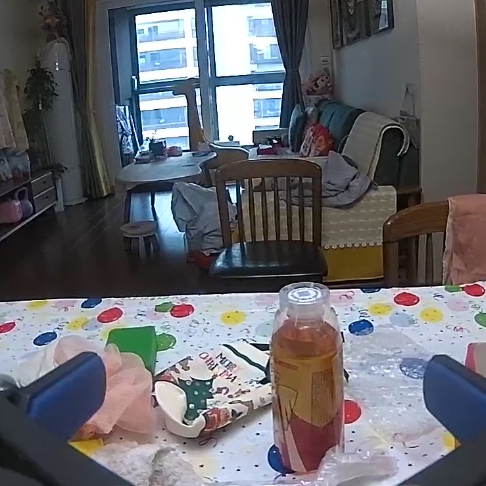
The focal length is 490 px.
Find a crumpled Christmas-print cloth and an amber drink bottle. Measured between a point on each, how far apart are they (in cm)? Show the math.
Crumpled Christmas-print cloth: at (221, 387), depth ≈ 56.5 cm
Amber drink bottle: at (304, 375), depth ≈ 39.8 cm
Difference across the image ≈ 10.6 cm
Depth difference = 56.5 - 39.8 = 16.7 cm
Distance = √(difference across the image² + depth difference²) = √(10.6² + 16.7²) = 19.8 cm
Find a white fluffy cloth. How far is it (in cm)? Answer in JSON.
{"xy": [146, 459], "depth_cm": 40.7}
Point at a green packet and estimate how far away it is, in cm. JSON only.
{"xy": [132, 340], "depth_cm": 64.5}
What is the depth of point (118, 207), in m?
4.453
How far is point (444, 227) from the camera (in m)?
1.220
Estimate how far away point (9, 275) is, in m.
2.979
